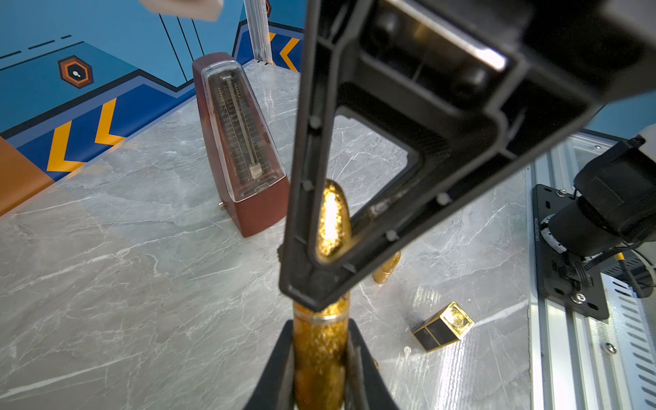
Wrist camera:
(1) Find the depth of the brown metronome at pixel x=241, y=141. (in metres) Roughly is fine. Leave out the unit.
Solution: 0.26
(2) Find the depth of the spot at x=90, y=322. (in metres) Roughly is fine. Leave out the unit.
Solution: 0.27
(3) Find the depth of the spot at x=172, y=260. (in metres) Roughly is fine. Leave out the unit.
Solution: 0.31
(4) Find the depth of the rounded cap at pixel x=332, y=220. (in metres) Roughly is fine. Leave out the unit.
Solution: 0.07
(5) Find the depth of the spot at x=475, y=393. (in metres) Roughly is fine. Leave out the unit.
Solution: 0.24
